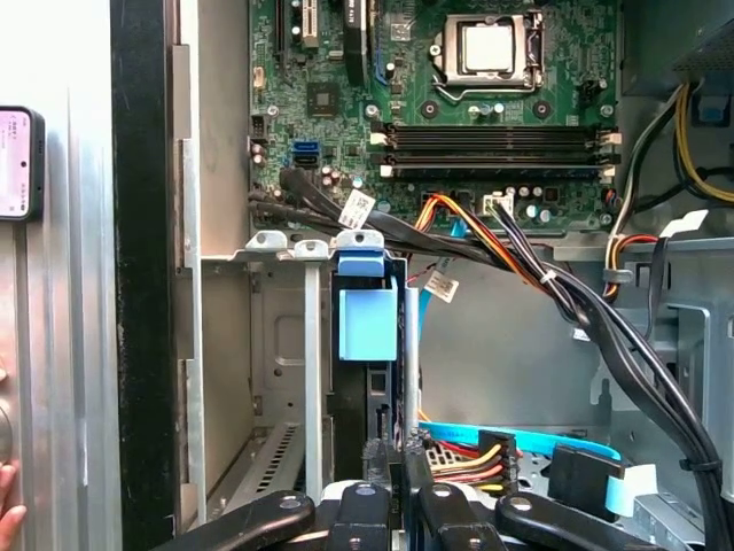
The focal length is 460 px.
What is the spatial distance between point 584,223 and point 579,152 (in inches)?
1.87

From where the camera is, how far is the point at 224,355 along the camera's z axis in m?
0.258

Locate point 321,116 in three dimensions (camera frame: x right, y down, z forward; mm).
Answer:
(-31, -110, 304)

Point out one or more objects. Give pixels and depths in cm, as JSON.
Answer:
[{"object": "phone", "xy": [17, 161], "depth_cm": 31.1}]

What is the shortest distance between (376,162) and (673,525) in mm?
246

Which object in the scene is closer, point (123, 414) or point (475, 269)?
point (123, 414)

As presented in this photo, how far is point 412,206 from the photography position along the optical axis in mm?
304

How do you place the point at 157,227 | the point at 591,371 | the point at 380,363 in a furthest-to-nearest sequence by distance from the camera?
the point at 591,371 > the point at 380,363 > the point at 157,227

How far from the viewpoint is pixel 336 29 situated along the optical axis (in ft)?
0.989

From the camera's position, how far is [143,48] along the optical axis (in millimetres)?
148

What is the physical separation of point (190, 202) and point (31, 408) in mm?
285

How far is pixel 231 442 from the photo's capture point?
0.838 ft

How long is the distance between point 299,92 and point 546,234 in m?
0.193

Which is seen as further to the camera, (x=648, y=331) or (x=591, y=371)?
(x=591, y=371)

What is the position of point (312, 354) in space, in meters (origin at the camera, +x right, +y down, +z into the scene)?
(-0.021, 0.028, 0.171)

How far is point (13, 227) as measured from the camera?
1.069 ft

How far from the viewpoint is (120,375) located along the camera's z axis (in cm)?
15.1

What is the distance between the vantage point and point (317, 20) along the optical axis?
0.289m
